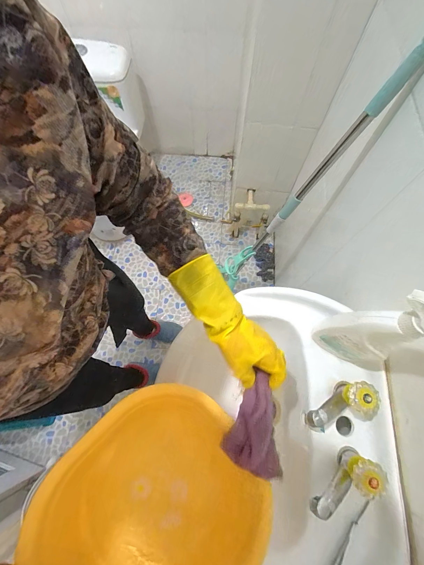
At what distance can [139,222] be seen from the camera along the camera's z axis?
0.315 metres

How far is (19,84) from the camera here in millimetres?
130

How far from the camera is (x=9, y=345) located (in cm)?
16.9

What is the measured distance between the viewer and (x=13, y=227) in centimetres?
14.9

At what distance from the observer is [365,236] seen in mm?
904

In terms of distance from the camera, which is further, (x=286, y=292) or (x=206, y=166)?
(x=206, y=166)

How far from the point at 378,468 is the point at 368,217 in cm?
77.2

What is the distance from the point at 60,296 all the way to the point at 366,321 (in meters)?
0.353

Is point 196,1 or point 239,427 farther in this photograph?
point 196,1

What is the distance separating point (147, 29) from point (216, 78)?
355 mm

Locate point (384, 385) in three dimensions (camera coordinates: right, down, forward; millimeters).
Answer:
(299, 179, 425)

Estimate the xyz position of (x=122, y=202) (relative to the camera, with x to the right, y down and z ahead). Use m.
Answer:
(-0.108, -0.097, 0.295)

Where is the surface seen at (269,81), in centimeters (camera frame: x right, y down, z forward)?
(20.9, -73.3, 89.2)

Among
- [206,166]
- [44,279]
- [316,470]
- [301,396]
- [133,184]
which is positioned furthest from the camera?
[206,166]

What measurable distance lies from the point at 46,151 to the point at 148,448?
1.381 feet

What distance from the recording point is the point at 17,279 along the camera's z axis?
0.167 metres

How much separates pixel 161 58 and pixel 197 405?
1.403 meters

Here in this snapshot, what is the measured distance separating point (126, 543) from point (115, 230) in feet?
4.188

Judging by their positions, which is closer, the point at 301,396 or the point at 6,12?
the point at 6,12

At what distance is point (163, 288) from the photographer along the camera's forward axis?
127.2cm

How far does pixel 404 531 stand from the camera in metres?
0.350

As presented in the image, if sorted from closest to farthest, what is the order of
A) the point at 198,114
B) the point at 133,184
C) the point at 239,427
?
the point at 133,184 < the point at 239,427 < the point at 198,114

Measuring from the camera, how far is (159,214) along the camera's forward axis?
0.311 meters
